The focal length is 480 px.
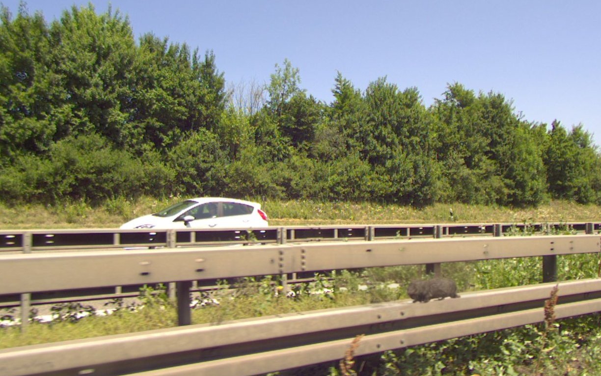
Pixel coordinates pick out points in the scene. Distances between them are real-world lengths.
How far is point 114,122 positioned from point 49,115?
10.9ft

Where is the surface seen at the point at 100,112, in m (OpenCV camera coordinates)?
(-10.88, -3.92, 25.74)

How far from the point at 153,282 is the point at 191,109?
89.4ft

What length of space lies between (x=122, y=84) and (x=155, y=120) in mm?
2526

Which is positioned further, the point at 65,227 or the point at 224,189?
the point at 224,189

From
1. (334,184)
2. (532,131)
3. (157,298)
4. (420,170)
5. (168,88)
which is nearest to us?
(157,298)

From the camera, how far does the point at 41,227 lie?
14.5ft

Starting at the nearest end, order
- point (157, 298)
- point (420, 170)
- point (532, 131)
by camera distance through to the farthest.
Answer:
point (157, 298) → point (420, 170) → point (532, 131)

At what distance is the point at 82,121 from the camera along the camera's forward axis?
24945 mm

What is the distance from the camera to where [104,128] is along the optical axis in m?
26.2

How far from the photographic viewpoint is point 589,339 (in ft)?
14.8

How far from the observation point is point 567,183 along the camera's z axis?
50.8 m

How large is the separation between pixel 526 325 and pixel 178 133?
27.9m

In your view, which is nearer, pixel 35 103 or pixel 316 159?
pixel 35 103

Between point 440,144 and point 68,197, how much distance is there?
2936cm

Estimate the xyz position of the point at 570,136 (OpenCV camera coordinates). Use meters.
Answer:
(29.56, -5.39, 55.17)

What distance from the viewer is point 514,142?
44.0m

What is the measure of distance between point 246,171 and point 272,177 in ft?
8.07

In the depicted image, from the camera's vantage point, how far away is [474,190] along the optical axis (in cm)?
4145

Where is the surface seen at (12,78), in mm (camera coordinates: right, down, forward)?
(-14624, -5327, 23765)

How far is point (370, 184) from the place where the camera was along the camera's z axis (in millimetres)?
34807

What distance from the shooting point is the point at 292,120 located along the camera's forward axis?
33.9m

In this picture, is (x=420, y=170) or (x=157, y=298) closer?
(x=157, y=298)
